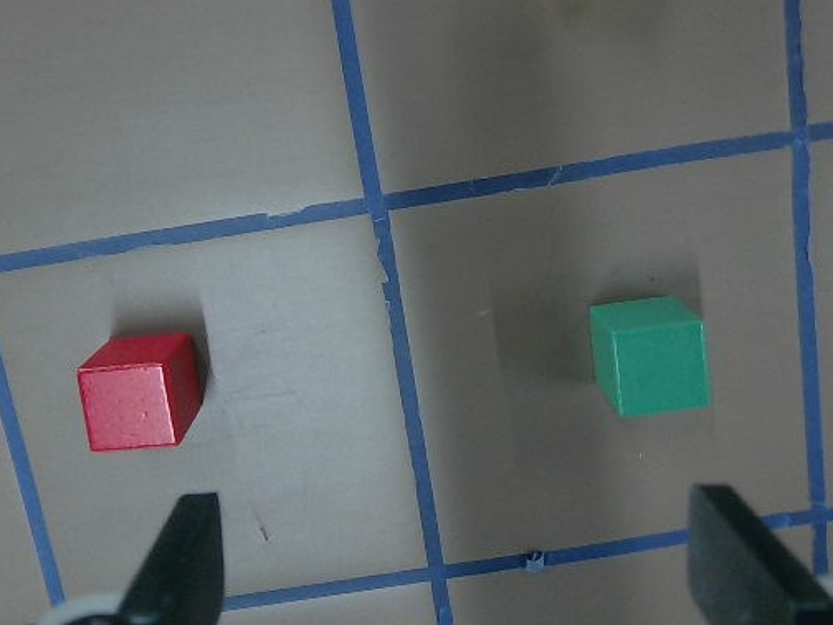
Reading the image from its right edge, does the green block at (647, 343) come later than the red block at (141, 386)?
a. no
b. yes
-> a
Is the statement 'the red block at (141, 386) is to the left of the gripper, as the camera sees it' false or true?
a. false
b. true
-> b
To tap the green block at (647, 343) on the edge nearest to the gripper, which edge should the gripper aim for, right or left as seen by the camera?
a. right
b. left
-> b
